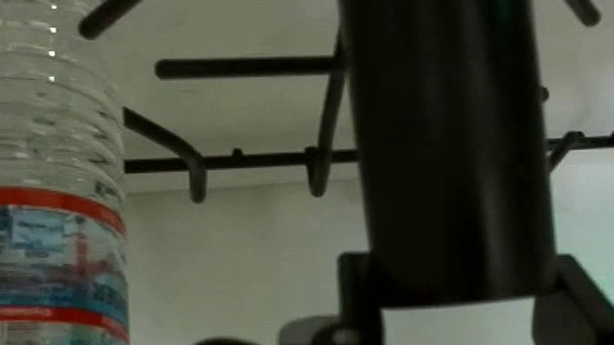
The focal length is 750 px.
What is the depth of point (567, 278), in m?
0.150
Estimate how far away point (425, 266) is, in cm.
14.6
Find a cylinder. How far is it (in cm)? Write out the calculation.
Position in the image: (437, 26)
Edges: (350, 84), (536, 63)
Span in the image = √((536 - 350)² + (84 - 63)²) = 187 px
Physical span ≈ 3.7 cm
Depth = focal length · physical span / span in the image = 750 · 3.7 / 187 = 14.8 cm
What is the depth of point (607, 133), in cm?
41.0
